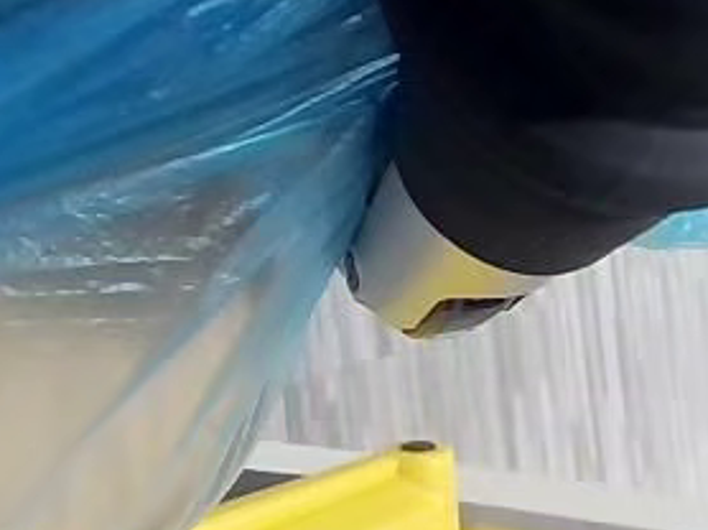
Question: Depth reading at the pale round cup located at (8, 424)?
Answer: 9.5 centimeters.

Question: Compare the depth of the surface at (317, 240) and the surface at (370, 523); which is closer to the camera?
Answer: The surface at (317, 240).

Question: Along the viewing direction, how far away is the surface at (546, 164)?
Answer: 7.4 centimeters.

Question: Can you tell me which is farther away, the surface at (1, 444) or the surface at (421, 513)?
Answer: The surface at (421, 513).

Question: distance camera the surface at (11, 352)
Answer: 9.2 centimeters.

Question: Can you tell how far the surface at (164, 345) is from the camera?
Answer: 9.5 centimeters.

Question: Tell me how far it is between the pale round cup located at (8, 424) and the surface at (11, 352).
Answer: 0.9 centimeters.

